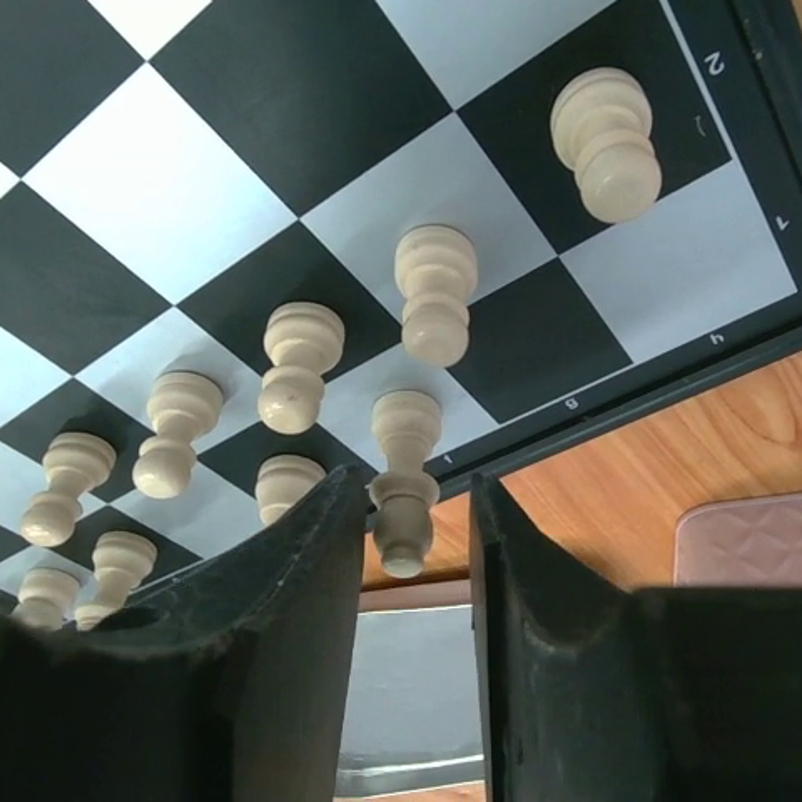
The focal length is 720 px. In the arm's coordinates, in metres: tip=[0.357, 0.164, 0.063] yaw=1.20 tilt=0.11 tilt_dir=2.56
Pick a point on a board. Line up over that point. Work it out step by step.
Board: pixel (57, 179)
Where the gripper would land: (413, 483)
Offset right in the picture: about -0.062 m
Offset up in the picture: about 0.057 m
Picture right, in the arm's axes = (cos(yaw), sin(yaw)) = (cos(1.20), sin(1.20)) = (0.362, 0.932)
Picture up, in the arm's axes = (-sin(yaw), cos(yaw)) = (-0.932, 0.362)
Move = offset right * picture right + offset up * picture up = -0.062 * (0.362, 0.932) + 0.057 * (-0.932, 0.362) = (-0.076, -0.037) m
Goal = tip + move = (0.357, 0.164) + (-0.076, -0.037) = (0.281, 0.127) m
Length of the move = sqrt((-0.076)^2 + (-0.037)^2) = 0.085 m
Lined up already (within 0.02 m)? 0.085 >= 0.02, so no
